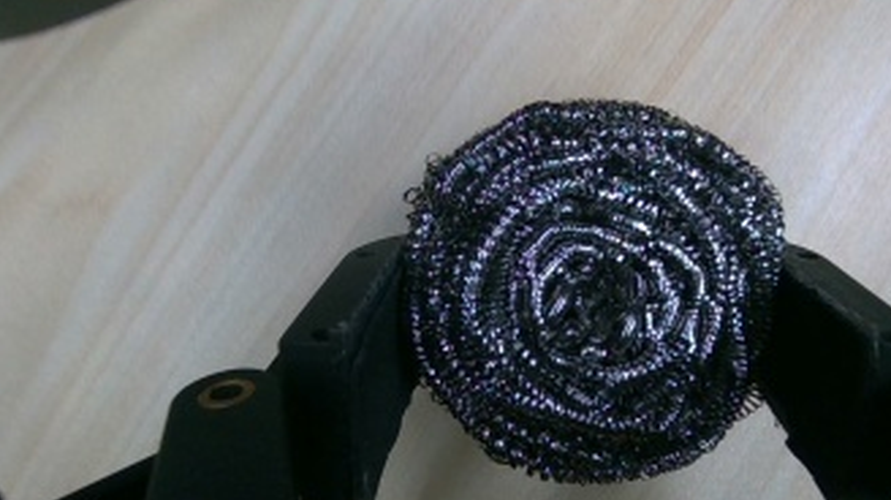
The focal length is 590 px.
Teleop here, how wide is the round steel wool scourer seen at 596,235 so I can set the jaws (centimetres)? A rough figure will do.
5 cm
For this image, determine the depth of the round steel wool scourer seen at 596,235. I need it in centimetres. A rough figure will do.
7 cm
